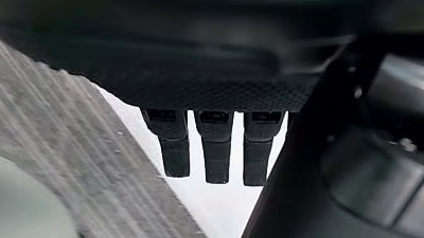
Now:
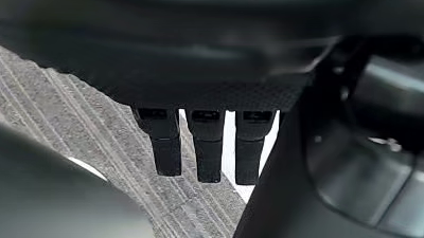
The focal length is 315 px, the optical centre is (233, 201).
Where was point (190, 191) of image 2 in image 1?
[111, 176]
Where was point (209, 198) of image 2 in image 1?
[132, 183]
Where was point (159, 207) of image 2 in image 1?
[76, 192]
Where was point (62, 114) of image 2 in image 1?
out of view
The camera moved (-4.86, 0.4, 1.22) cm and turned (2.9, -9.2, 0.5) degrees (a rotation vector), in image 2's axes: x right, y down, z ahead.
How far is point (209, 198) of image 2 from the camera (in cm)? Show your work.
Same point in image 1: (132, 183)
Lens distortion: small
Corrected for the turn = (132, 183) rotated by (-2.9, 9.2, -0.5) degrees = (186, 200)
Parallax in x = 186 - 209 = -23 px
Pixels from centre = 186 - 233 = -47 px
Depth = (focal length × move right - pixels from centre × move ahead) / parallax = (315 × (-4.86) - (-47) × 1.22) / (-23) = (-1530.9 - (-57.34)) / (-23) = -1473.56 / (-23) = 64.1 cm
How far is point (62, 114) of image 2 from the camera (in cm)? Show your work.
Same point in image 1: out of view, so can't triangulate
Estimated depth ≈ 60.4 cm
